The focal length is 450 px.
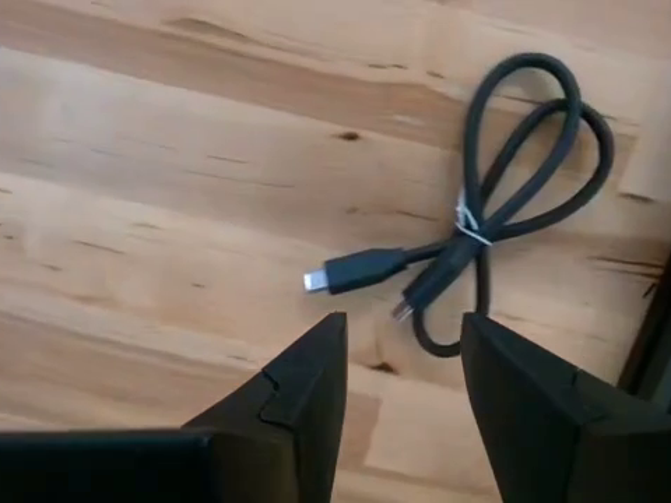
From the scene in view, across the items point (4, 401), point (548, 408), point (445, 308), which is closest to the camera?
point (548, 408)

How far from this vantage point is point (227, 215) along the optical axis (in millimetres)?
173

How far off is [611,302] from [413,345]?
0.252 feet

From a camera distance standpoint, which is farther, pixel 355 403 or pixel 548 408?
pixel 355 403

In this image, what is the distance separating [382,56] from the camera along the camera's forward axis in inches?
6.01

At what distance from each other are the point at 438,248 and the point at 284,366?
0.099m

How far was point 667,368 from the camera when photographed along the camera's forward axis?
0.500 ft

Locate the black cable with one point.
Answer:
(492, 196)

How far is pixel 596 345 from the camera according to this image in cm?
16.8

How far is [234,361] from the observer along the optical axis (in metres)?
0.188

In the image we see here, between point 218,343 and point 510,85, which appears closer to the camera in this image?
point 510,85

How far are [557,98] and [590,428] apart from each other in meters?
0.127

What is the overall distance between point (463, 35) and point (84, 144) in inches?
5.53

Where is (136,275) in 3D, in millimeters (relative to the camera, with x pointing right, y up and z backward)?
(-78, -10, -183)

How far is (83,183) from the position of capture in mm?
176

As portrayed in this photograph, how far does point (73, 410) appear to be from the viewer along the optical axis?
20.3 centimetres

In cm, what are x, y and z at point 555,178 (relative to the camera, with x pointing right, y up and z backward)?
(7.8, 2.6, -15.5)

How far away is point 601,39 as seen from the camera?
143 millimetres
